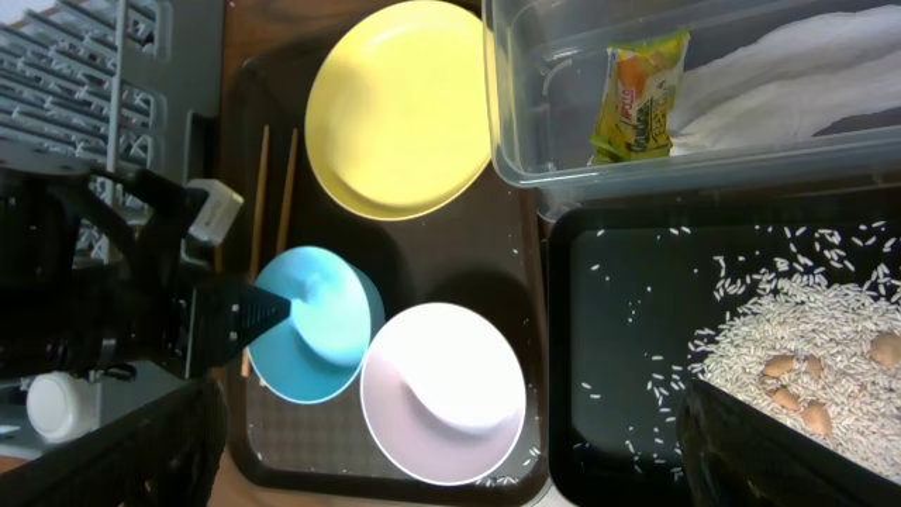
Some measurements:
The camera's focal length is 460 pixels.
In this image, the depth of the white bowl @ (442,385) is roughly 350 mm.
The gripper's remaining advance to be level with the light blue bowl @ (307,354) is 250 mm.
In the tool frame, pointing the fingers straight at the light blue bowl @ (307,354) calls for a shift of 122 mm to the left and 174 mm down.
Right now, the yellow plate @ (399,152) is 317 mm from the gripper tips.
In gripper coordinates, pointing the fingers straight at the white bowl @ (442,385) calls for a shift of 4 mm to the left and 168 mm down.
